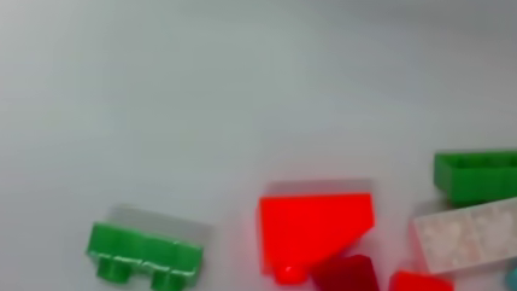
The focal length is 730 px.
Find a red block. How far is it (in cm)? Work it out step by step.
Location: (304, 230)
Opposite edges: (261, 241), (359, 237)
Size in pixels = √((359 − 261)² + (241 − 237)²) = 98 px
Real size ≈ 2.8 cm
Depth = focal length × real size / size in pixels = 730 × 2.8 / 98 = 20.9 cm
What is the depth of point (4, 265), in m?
0.214
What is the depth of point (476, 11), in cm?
24.2
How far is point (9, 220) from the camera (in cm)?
21.9
